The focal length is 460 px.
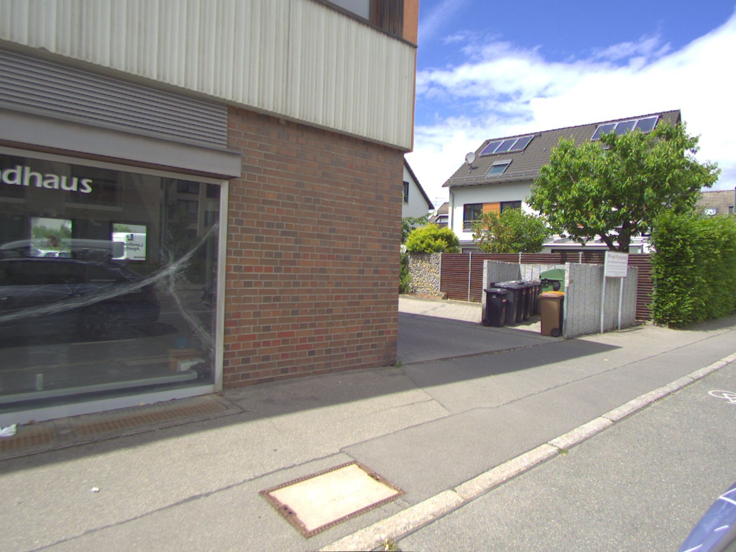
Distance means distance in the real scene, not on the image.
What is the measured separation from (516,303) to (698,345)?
150 inches

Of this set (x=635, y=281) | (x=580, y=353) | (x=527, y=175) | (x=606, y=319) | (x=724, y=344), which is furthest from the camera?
(x=527, y=175)

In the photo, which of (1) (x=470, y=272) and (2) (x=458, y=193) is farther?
(2) (x=458, y=193)

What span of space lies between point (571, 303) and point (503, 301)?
1.62 m

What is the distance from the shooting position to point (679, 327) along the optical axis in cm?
1186

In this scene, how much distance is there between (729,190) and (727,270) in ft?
149

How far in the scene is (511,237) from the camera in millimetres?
21618

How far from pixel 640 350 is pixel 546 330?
1949 mm

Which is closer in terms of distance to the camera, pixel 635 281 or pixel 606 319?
pixel 606 319

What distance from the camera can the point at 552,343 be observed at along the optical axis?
9.02 m

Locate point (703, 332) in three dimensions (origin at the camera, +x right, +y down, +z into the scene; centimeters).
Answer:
(840, 135, 1113)

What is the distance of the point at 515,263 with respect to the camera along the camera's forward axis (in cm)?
1423

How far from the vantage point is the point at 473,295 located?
1743 centimetres

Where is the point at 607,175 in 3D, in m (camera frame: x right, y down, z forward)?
(7.41, -2.91, 13.64)

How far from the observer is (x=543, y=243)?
2360 cm

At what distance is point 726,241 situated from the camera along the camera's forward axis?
13.6 metres

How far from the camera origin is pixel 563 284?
35.8ft

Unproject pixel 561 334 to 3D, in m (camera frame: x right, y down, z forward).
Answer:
(4.37, 1.22, 9.93)

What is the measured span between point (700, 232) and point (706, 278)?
1229 millimetres

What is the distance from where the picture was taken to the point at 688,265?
38.7ft

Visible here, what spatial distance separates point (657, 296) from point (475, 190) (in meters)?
18.3

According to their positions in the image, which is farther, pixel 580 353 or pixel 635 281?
pixel 635 281

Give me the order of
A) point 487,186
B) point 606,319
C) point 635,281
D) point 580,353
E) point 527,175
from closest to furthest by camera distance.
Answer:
point 580,353 → point 606,319 → point 635,281 → point 527,175 → point 487,186
